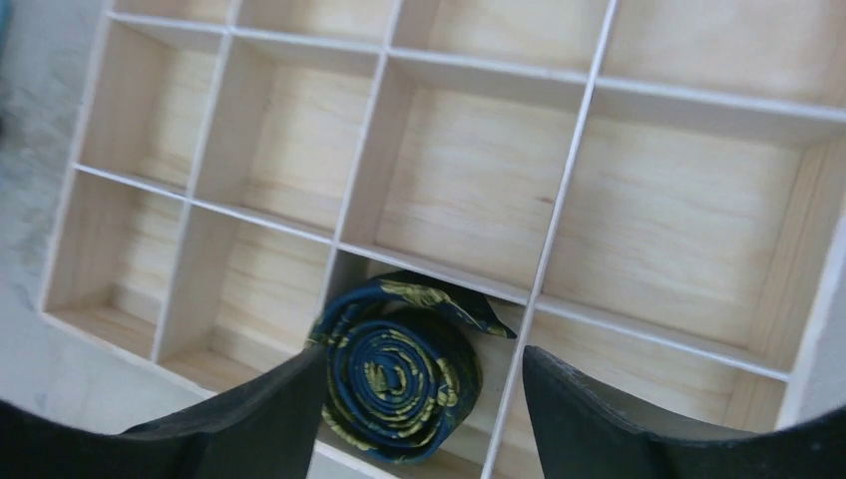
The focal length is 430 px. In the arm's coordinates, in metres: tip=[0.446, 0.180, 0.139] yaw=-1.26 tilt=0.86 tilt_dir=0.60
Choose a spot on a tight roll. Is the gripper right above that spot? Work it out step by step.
Tight roll: at (403, 361)
Going straight down, the gripper lands at: (471, 328)
Gap right in the image ≈ -0.036 m
Gap up in the image ≈ -0.018 m
Image right, in the arm's axes = (cos(yaw), sin(yaw)) = (cos(-1.26), sin(-1.26)) = (0.306, -0.952)
Image up, in the arm's axes = (-sin(yaw), cos(yaw)) = (0.952, 0.306)
Move = gap right × image right + gap up × image up = -0.036 × (0.306, -0.952) + (-0.018) × (0.952, 0.306) = (-0.028, 0.029) m
Target = tip + move = (0.446, 0.180) + (-0.028, 0.029) = (0.418, 0.209) m
Length of the move = √((-0.028)² + 0.029²) = 0.040 m
Lined up (within 0.02 m)? 0.040 ≥ 0.02, so no
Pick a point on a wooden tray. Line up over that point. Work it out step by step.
Wooden tray: at (574, 154)
Going straight down, the gripper lands at: (471, 328)
Gap right in the image ≈ 0.052 m
Gap up in the image ≈ 0.084 m
Image right, in the arm's axes = (cos(yaw), sin(yaw)) = (cos(-1.26), sin(-1.26)) = (0.306, -0.952)
Image up, in the arm's axes = (-sin(yaw), cos(yaw)) = (0.952, 0.306)
Move = gap right × image right + gap up × image up = 0.052 × (0.306, -0.952) + 0.084 × (0.952, 0.306) = (0.096, -0.024) m
Target = tip + move = (0.446, 0.180) + (0.096, -0.024) = (0.542, 0.156) m
Length of the move = √(0.096² + (-0.024)²) = 0.099 m
Lined up before moving (within 0.02 m)? 0.099 ≥ 0.02, so no
